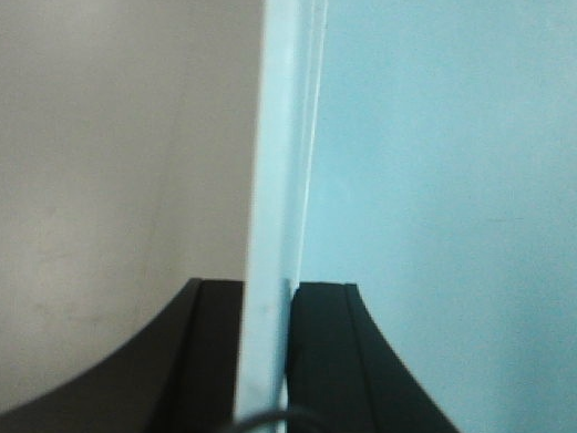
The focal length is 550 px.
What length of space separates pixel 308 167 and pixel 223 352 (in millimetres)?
172

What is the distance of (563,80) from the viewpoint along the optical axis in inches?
8.19

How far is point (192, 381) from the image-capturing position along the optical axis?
3.37 inches

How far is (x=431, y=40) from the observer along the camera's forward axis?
0.772 ft

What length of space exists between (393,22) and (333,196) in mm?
81

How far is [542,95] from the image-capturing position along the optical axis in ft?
0.696

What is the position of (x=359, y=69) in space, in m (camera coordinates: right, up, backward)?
(0.032, 0.067, -0.250)

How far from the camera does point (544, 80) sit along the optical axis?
0.693 ft

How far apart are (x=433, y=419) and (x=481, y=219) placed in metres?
0.164

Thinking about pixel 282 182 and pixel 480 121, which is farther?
pixel 480 121

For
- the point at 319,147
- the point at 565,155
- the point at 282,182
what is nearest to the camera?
the point at 282,182

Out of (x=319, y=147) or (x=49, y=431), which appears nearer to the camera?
(x=49, y=431)

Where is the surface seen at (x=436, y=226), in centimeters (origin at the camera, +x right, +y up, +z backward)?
(6.3, -0.4, -23.6)

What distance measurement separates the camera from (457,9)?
0.228 metres

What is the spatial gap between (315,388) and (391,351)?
19mm

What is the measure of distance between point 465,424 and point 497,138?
0.115 m

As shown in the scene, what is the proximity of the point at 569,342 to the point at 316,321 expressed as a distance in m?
0.150

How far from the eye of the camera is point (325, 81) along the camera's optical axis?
25.5 cm

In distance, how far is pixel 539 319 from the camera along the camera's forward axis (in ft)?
0.703

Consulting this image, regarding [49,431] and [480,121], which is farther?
[480,121]

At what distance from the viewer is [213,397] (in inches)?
3.27

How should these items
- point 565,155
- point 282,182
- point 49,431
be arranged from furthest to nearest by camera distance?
point 565,155 > point 282,182 > point 49,431

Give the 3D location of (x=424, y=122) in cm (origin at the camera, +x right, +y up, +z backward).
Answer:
(5.9, 4.1, -23.9)
